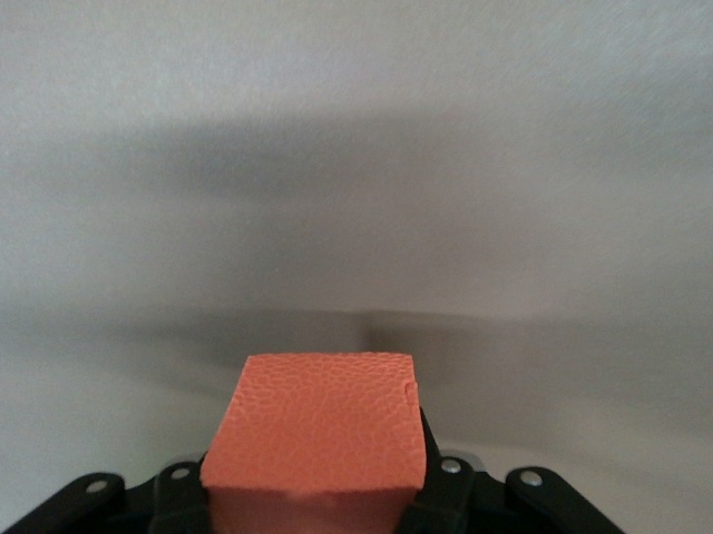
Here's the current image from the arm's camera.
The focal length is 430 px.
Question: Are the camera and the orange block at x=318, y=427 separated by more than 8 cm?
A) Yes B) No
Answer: A)

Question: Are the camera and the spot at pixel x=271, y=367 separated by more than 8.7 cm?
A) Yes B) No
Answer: A)

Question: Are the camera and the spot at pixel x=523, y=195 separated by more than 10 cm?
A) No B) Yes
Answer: B)

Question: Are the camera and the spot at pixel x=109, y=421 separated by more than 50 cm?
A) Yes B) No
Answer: B)

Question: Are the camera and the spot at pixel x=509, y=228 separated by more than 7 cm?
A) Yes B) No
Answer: A)

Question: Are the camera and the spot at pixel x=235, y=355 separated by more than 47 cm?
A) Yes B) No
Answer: B)

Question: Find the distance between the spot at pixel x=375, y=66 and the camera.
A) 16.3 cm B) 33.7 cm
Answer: A)

